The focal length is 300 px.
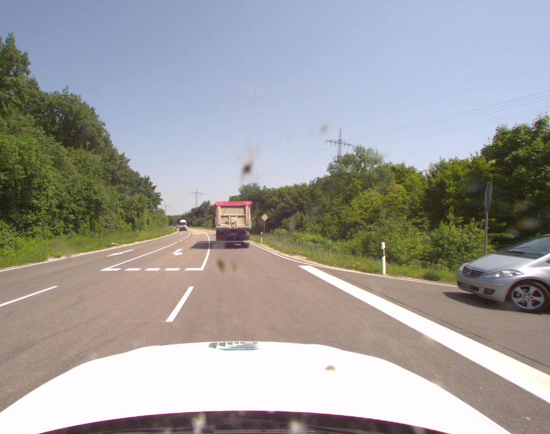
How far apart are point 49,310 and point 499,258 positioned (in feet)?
30.2

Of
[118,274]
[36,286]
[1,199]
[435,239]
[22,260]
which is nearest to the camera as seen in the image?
[36,286]

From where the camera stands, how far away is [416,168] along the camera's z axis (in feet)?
147

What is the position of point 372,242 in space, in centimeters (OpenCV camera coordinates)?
(526, 141, 1787)

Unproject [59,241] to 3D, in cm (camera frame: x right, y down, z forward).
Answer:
(-1554, 175, 1967)

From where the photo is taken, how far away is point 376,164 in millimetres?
36721

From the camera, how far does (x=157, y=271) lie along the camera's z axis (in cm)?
1038

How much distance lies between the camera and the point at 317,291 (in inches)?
294

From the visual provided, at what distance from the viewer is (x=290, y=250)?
62.5 ft

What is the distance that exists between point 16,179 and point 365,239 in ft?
70.1

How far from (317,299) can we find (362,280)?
2997 millimetres

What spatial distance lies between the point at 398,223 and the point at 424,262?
18.9 ft

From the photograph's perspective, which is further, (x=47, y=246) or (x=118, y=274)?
(x=47, y=246)

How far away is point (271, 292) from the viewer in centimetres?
726

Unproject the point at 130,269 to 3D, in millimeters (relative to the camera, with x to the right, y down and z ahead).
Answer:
(-5481, 1967, 10659)

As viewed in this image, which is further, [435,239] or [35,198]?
[35,198]

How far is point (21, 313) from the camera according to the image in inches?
192

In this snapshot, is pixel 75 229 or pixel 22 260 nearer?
pixel 22 260

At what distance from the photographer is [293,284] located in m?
8.37

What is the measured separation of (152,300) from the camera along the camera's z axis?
6207 millimetres

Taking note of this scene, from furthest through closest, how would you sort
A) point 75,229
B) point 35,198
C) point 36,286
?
point 75,229
point 35,198
point 36,286

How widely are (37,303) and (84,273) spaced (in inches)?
168

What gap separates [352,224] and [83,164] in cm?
2632
